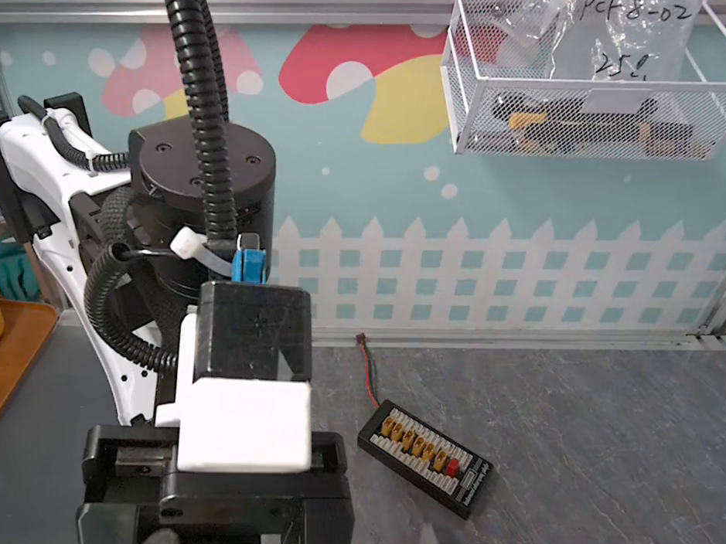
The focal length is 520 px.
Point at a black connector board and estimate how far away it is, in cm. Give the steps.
Pixel: (408, 445)
Endpoints: (409, 481), (441, 433)
Apparent span = √((441 - 409)² + (481 - 433)²) = 58 px
True span ≈ 6.9 cm
Depth = focal length × true span / apparent span = 520 × 6.9 / 58 = 61.9 cm
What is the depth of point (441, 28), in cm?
58.6
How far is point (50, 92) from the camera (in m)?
0.643
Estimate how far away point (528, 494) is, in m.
0.585
